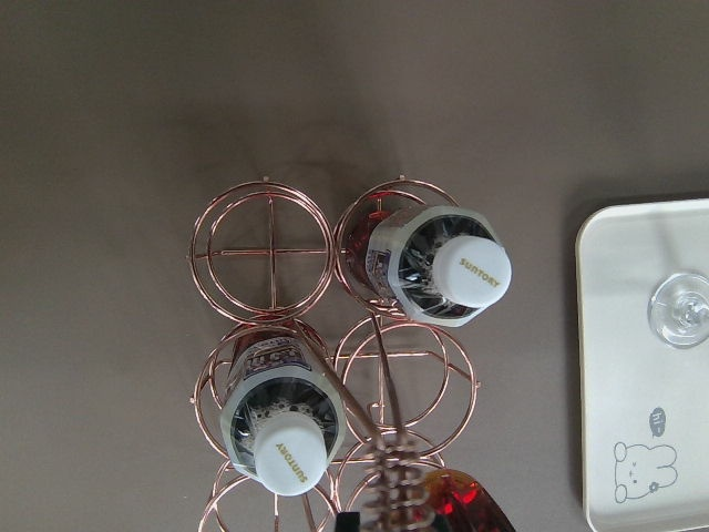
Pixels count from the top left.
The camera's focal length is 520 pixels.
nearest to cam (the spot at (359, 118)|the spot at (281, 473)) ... the spot at (281, 473)
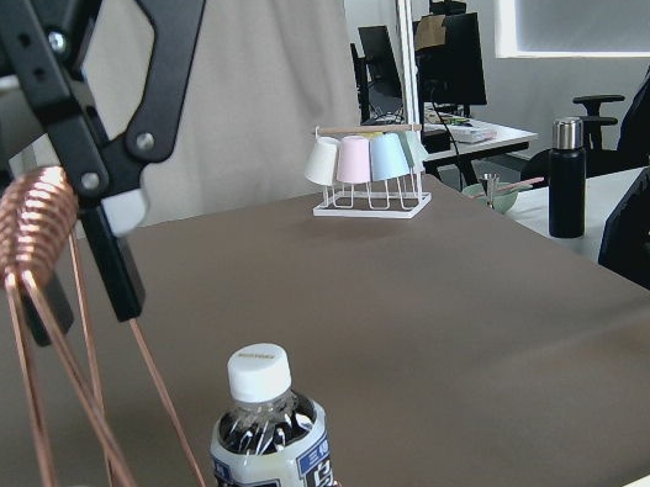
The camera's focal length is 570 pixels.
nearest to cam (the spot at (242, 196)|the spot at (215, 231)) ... the spot at (215, 231)
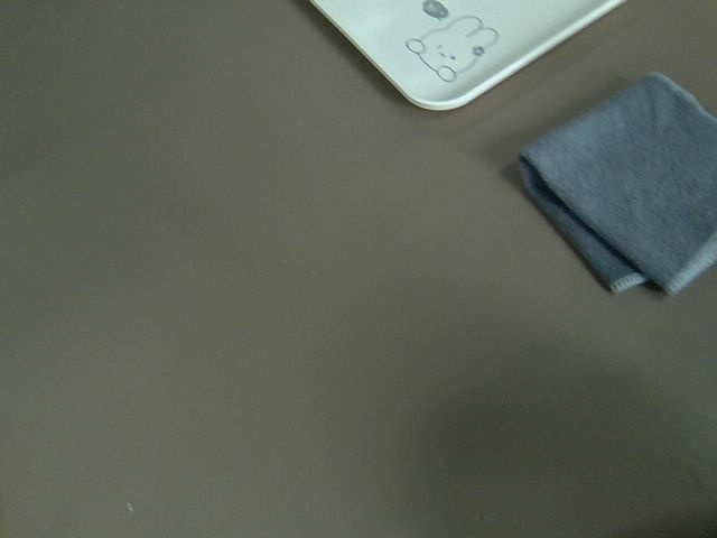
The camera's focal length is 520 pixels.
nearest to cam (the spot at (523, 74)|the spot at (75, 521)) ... the spot at (75, 521)
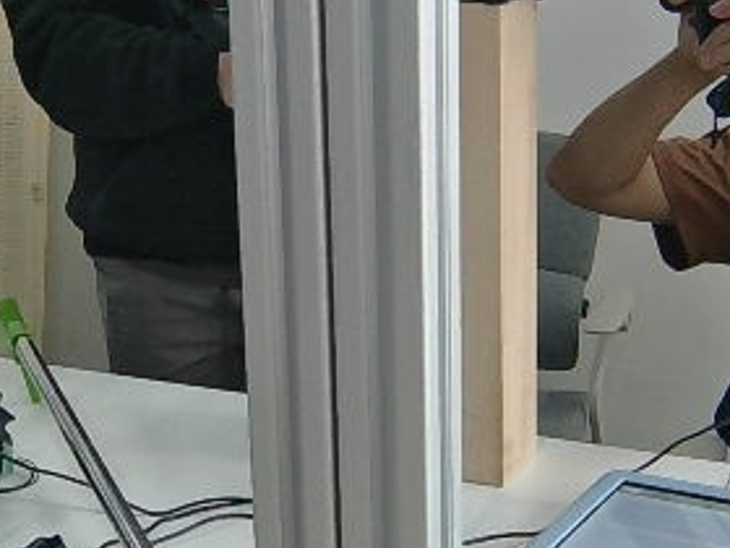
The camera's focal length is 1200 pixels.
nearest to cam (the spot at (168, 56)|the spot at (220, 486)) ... the spot at (220, 486)
